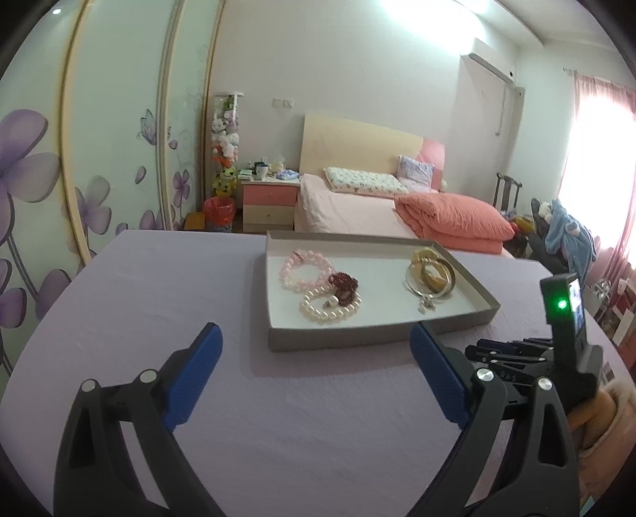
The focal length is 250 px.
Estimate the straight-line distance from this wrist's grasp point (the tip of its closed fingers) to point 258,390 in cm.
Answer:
11.3

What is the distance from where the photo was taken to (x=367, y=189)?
1784mm

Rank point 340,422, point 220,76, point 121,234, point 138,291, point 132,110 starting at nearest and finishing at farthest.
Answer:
1. point 340,422
2. point 138,291
3. point 121,234
4. point 132,110
5. point 220,76

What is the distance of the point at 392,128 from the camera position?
202.0 cm

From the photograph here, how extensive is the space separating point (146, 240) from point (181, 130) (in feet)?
4.603

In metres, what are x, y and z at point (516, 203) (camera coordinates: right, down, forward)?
(2.380, -0.669, 2.130)

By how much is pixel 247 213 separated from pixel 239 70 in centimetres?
129.5

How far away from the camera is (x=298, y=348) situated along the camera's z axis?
232mm

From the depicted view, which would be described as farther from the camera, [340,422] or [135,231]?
[135,231]

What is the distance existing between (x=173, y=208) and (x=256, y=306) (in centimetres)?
147.2

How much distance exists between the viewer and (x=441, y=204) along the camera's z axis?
48.35 inches

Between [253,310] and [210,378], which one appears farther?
[253,310]

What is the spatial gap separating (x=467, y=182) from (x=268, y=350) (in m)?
3.025

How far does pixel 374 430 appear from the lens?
0.167 meters

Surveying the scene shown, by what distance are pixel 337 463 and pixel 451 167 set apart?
9.421ft

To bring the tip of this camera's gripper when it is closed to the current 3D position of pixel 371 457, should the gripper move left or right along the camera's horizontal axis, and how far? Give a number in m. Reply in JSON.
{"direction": "right", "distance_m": 0.044}

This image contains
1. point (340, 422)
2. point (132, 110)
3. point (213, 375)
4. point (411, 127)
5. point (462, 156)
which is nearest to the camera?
point (340, 422)

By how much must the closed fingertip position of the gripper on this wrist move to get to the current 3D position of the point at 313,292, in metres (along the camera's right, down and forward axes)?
(-0.004, 0.006, 0.177)

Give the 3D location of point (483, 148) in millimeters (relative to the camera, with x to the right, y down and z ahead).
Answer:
(1991, -1340, 2204)

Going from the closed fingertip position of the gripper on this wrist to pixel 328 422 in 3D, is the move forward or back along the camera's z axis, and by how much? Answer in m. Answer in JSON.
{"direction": "forward", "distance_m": 0.042}

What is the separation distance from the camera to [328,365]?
225 millimetres

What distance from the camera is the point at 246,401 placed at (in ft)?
0.586

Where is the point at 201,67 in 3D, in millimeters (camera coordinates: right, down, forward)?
(-909, -1517, 1312)

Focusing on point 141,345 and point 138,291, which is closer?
point 141,345

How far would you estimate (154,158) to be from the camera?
3.428ft

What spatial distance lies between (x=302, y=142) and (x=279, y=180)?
43.3cm

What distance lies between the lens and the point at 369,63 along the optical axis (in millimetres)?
1656
